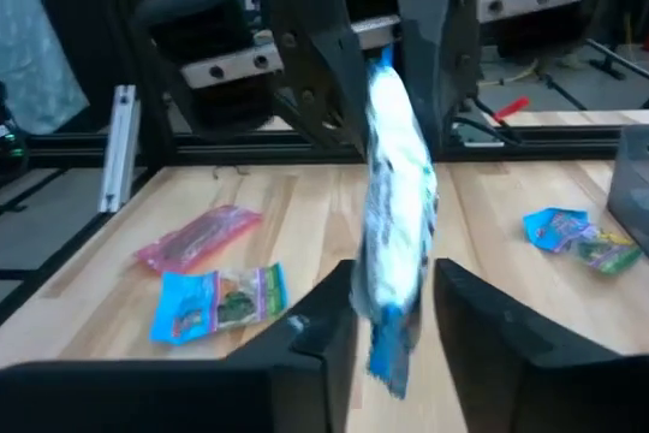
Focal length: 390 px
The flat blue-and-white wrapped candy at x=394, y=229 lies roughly 0.030 m from the fingertips.
